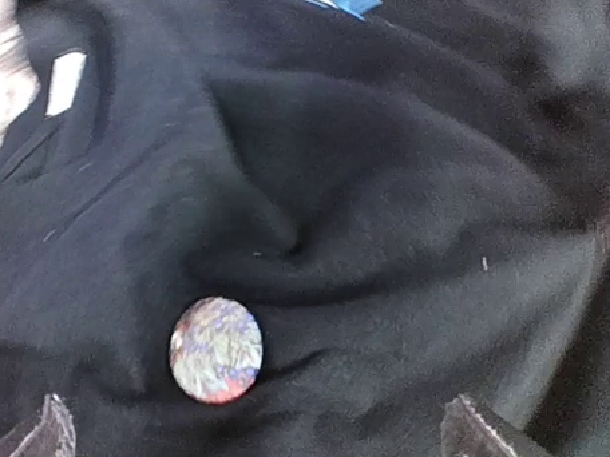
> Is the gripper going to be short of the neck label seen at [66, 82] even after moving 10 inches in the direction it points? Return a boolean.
false
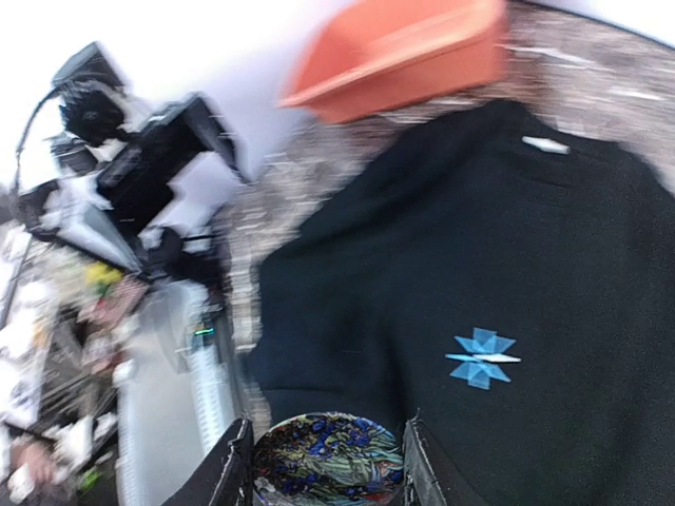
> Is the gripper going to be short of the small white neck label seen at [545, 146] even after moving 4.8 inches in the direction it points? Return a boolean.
true
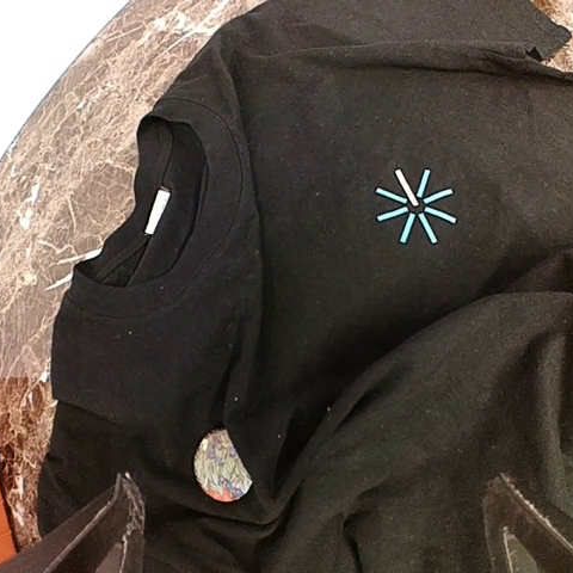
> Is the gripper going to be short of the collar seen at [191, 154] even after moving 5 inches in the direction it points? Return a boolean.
true
